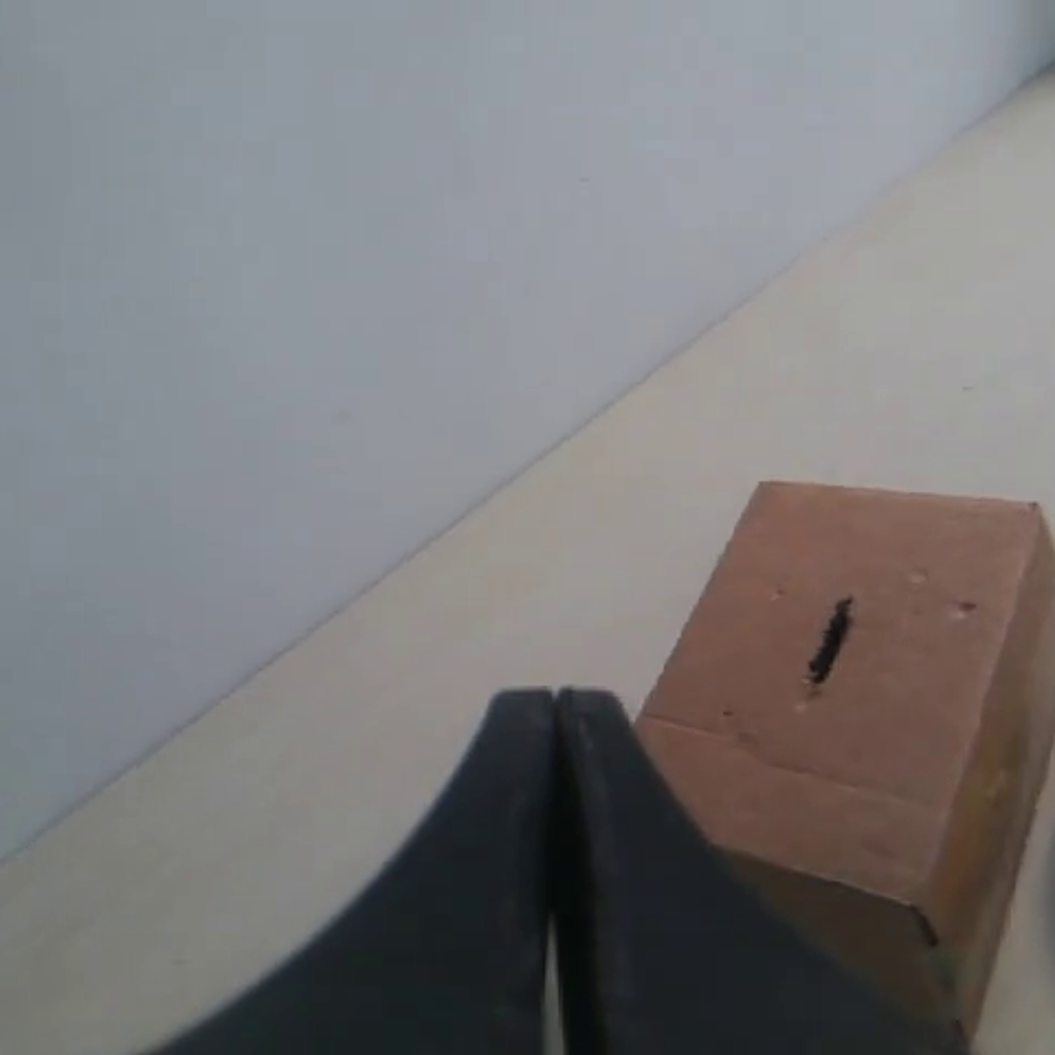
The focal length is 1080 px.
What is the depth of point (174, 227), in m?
0.615
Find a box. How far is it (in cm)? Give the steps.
Position in the image: (867, 684)
Endpoints: (658, 678), (1042, 783)
Span in pixels = sqrt((1042 - 658)^2 + (783 - 678)^2) = 398 px
True span ≈ 17.2 cm
Depth = focal length * true span / span in pixels = 1080 * 17.2 / 398 = 46.7 cm
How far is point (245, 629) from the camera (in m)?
0.756
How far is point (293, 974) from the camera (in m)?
0.066
